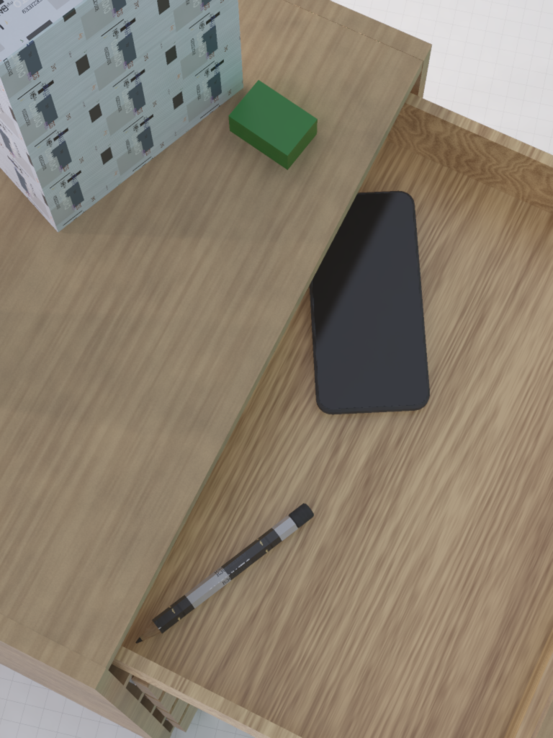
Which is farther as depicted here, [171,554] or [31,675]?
[31,675]

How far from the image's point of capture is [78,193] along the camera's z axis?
0.902 metres

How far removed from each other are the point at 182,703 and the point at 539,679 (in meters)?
0.378

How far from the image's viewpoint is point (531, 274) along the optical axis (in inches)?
39.83

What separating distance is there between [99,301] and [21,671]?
42.9 cm

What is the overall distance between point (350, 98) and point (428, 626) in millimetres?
328

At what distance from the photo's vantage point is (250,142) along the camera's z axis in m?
0.937

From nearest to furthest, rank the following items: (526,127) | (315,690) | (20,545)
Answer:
1. (20,545)
2. (315,690)
3. (526,127)

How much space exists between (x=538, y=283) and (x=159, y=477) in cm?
29.7

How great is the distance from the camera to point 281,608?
0.947 meters

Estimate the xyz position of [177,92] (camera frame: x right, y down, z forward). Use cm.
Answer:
(-5.7, -16.0, 89.1)

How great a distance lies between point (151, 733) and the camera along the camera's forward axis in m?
1.173

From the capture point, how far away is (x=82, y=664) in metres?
0.847

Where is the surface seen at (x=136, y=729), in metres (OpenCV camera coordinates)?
(-0.108, 0.278, 1.187)

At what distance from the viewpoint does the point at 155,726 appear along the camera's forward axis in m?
1.176

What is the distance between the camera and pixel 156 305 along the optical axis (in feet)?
2.986

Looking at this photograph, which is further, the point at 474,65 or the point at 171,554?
the point at 474,65
